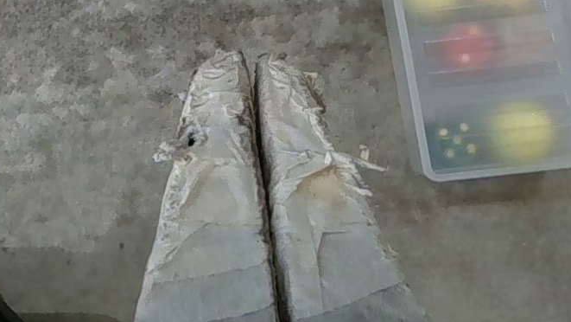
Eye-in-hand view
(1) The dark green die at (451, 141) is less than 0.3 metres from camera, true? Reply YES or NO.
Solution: NO
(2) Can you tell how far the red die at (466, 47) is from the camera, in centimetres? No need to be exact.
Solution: 62 centimetres
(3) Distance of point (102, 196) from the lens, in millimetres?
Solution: 621 millimetres
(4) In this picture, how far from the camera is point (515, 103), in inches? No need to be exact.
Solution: 24 inches
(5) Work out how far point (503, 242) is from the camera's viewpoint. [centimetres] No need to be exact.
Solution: 66 centimetres
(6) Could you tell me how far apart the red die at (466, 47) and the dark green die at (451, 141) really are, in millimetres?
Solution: 103 millimetres
